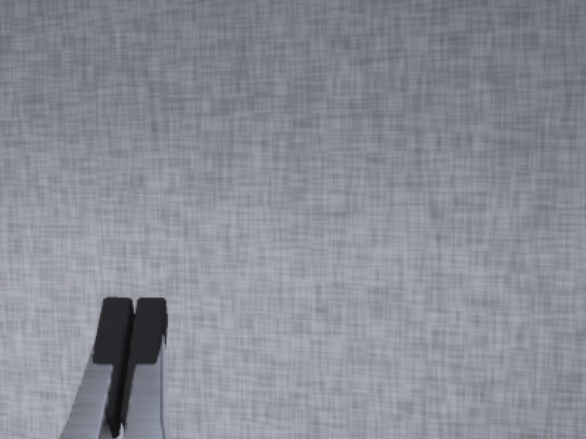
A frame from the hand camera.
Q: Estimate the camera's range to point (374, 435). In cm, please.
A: 80.4 cm
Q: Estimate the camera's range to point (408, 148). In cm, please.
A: 73.8 cm
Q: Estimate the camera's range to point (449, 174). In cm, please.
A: 74.0 cm
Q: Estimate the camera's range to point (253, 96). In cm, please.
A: 73.9 cm
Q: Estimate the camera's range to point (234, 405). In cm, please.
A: 81.2 cm
